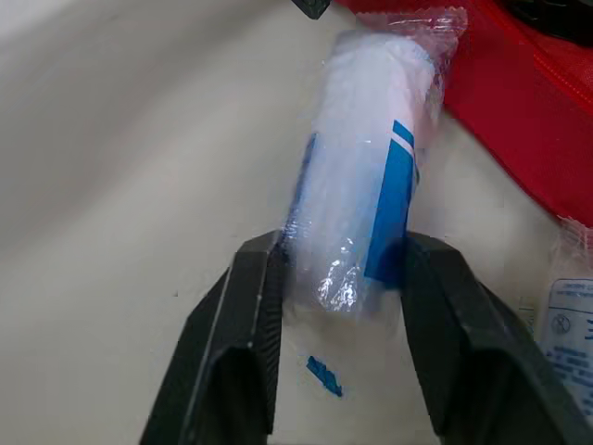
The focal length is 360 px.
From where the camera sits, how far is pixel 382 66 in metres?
0.108

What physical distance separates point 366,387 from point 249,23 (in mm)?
136

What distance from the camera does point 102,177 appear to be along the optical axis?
5.30 inches

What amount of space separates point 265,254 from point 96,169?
92mm

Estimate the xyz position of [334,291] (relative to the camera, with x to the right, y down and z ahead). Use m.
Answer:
(0.009, 0.016, 0.087)

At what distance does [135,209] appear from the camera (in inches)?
5.09

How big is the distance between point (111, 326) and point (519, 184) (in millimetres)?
140

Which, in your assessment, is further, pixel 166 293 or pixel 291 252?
pixel 166 293

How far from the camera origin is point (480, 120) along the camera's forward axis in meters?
0.113

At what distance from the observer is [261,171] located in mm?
118

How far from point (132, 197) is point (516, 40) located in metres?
0.135

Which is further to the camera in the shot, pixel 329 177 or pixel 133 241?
pixel 133 241

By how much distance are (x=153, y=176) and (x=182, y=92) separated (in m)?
0.036

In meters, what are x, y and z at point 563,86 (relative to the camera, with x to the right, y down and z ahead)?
(0.076, -0.039, 0.102)

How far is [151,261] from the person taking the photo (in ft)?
0.403

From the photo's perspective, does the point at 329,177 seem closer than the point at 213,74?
Yes

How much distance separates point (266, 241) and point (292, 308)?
0.019 m

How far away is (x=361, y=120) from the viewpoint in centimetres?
10.1

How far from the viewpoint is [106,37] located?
15.2cm

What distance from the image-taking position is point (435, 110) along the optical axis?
4.63 inches

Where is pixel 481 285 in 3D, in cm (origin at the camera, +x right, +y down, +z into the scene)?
(3.9, 1.3, 7.6)
